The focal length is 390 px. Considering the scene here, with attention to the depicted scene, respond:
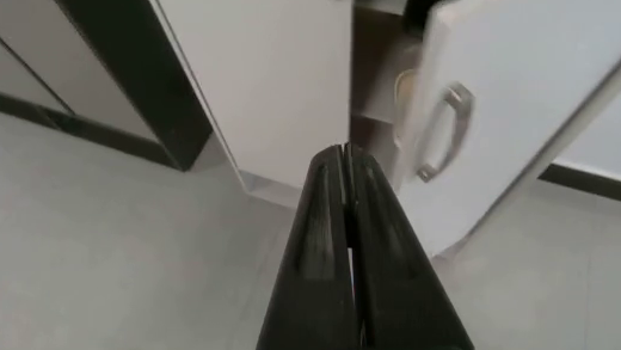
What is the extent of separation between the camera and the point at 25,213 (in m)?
1.11

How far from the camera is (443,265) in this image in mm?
889

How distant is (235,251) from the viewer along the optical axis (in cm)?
97.3

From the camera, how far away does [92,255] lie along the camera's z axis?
3.358 feet

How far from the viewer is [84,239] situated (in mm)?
1046

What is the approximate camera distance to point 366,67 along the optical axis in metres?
0.74

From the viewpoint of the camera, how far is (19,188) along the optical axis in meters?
1.15

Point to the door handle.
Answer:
(462, 123)

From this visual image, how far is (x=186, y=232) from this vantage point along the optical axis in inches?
39.92
